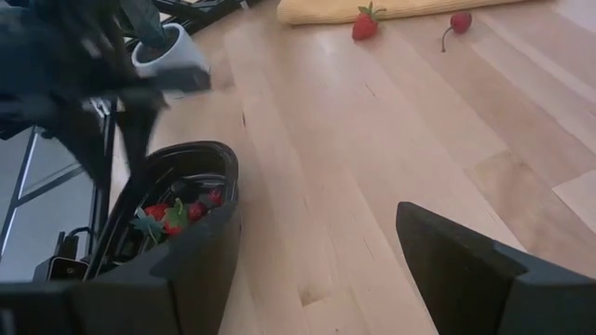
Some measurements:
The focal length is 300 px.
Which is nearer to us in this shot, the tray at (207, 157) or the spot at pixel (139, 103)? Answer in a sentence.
Comparing the tray at (207, 157) with the spot at pixel (139, 103), the nearer to the camera is the spot at pixel (139, 103).
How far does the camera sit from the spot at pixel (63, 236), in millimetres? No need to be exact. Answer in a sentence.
Looking through the camera, the spot at pixel (63, 236) is about 366 millimetres away.
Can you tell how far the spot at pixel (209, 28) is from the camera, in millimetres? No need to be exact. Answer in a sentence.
The spot at pixel (209, 28) appears at a camera distance of 591 millimetres.
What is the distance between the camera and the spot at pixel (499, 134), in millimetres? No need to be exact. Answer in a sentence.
Judging by eye, the spot at pixel (499, 134) is 290 millimetres from the camera.
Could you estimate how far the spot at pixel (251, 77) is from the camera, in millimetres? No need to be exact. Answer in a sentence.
The camera is separated from the spot at pixel (251, 77) by 465 millimetres.
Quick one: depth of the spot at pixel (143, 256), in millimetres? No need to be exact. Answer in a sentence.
The spot at pixel (143, 256) appears at a camera distance of 64 millimetres.
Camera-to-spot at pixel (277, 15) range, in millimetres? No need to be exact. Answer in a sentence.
The distance between the camera and the spot at pixel (277, 15) comes out to 484 millimetres.
